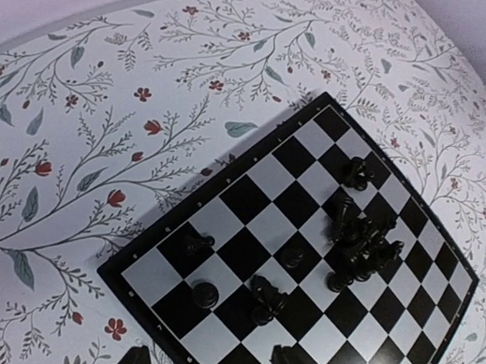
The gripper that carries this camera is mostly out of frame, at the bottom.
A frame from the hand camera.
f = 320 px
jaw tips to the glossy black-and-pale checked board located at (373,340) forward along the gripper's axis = 0.095 metres
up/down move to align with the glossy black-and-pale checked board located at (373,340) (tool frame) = Down 0.120 metres
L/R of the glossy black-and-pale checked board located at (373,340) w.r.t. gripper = Right
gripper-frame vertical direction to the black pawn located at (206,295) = Down
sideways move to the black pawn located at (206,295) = Left 0.004 metres
